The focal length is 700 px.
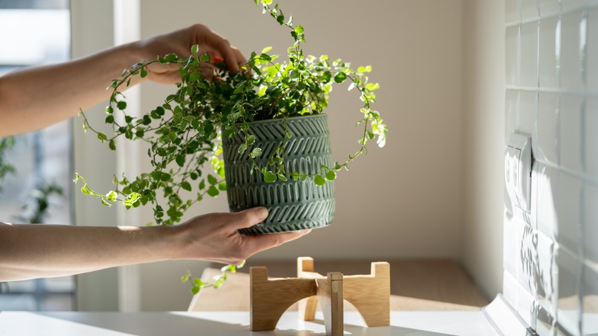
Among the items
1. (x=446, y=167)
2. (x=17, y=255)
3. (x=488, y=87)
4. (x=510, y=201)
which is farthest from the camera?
(x=446, y=167)

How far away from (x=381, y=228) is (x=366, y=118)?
840 mm

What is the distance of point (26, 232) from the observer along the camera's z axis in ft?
3.12

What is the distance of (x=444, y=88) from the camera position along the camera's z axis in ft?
5.97

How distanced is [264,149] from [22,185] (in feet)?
4.55

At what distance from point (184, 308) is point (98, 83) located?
799 millimetres

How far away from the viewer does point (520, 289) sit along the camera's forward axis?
42.7 inches

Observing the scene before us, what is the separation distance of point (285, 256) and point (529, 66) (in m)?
1.00

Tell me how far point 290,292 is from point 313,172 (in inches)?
9.0

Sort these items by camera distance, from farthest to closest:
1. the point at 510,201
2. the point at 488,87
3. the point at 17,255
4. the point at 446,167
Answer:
the point at 446,167 > the point at 488,87 > the point at 510,201 > the point at 17,255

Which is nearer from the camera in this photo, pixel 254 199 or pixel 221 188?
pixel 254 199

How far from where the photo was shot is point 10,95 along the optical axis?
52.5 inches

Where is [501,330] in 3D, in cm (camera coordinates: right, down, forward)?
(32, 26, 111)

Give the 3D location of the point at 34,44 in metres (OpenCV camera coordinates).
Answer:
(-0.78, -0.36, 2.06)

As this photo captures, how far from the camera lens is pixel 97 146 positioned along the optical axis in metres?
1.92

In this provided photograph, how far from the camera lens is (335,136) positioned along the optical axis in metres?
1.84

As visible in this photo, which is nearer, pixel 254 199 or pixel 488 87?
pixel 254 199

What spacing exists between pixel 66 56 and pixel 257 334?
124cm

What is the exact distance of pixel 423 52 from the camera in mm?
1813

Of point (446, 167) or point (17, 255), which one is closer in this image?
point (17, 255)

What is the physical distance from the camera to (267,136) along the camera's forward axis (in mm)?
1003

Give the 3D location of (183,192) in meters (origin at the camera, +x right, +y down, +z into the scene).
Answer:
(-0.31, 0.06, 1.86)

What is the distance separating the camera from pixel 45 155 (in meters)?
2.09
